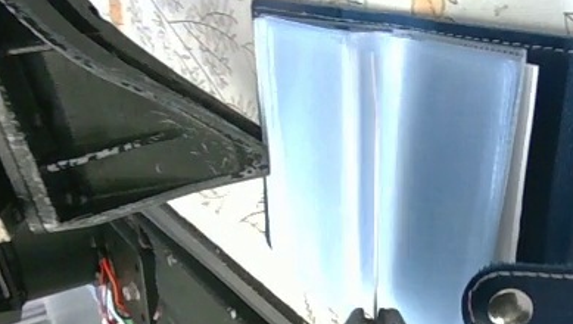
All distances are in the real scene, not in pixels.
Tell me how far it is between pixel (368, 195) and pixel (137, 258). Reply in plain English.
They're about 10.4 inches apart.
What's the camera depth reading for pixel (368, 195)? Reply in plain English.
Maybe 7.9 inches.
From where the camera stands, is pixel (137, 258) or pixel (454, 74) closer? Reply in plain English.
The closer one is pixel (454, 74).
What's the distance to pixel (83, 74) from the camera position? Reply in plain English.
Roughly 9.0 inches from the viewpoint.
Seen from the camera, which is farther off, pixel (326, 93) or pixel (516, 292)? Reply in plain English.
Pixel (326, 93).
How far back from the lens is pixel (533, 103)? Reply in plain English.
Maybe 5.4 inches.
